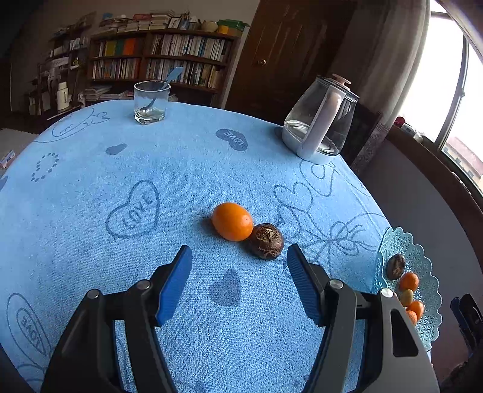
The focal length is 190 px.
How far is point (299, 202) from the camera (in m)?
0.26
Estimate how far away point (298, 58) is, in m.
1.27
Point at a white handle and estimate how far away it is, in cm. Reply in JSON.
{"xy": [329, 107], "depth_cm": 25.7}
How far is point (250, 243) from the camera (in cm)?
18.3
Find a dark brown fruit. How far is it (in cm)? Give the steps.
Location: (265, 240)
Opposite edges: (251, 233), (282, 249)
Span in the image = sqrt((282 - 251)^2 + (249 - 233)^2) = 35 px
Physical span ≈ 3.6 cm
Distance = focal length * physical span / span in the image = 190 * 3.6 / 35 = 19.5 cm
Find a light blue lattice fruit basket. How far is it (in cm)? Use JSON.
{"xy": [396, 240], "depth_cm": 22.3}
